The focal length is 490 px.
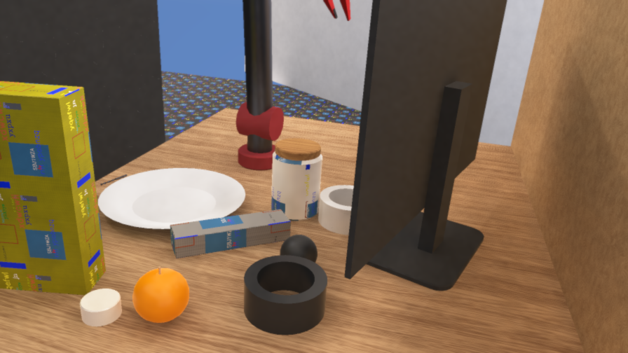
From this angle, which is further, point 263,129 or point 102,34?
point 102,34

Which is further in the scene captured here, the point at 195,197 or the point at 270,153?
the point at 270,153

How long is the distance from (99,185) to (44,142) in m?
0.423

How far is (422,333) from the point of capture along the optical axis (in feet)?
2.069

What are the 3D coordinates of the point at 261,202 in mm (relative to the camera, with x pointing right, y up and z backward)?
(-103, -50, -954)

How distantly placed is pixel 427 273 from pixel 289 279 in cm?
21.3

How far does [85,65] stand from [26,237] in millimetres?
745

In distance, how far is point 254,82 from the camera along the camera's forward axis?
1033 mm

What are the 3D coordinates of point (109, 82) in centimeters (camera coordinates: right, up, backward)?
(-56.1, 25.7, -134.5)

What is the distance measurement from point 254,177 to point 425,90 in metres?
0.516

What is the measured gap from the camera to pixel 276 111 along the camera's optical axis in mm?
1076

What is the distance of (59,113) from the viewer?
1.837 feet

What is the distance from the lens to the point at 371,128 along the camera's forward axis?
52.5 centimetres

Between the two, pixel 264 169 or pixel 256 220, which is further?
pixel 264 169

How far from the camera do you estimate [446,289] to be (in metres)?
0.717

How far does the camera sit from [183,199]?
93.2 centimetres

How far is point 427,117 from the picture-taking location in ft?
2.219
